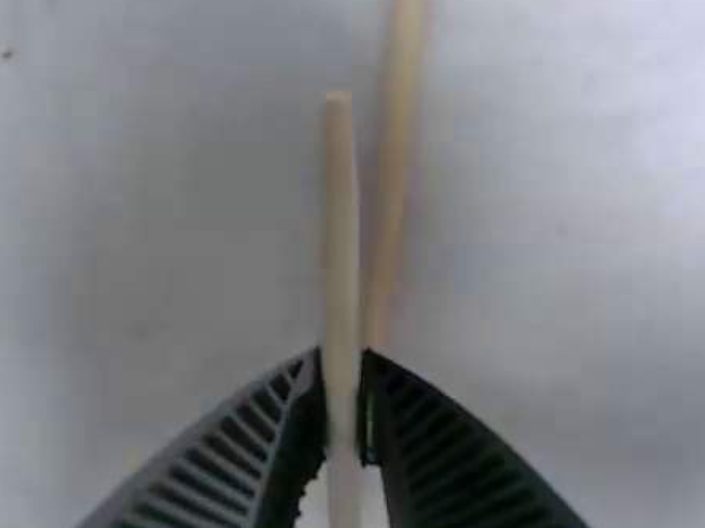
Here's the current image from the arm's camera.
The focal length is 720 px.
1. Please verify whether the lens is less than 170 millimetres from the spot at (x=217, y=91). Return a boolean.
true
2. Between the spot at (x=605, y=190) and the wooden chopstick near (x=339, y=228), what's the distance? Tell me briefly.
About 51 millimetres.
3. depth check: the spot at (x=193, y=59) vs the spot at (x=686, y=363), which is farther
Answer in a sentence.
The spot at (x=686, y=363) is farther.
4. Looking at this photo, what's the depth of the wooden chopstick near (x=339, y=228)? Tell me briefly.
137 millimetres, roughly.
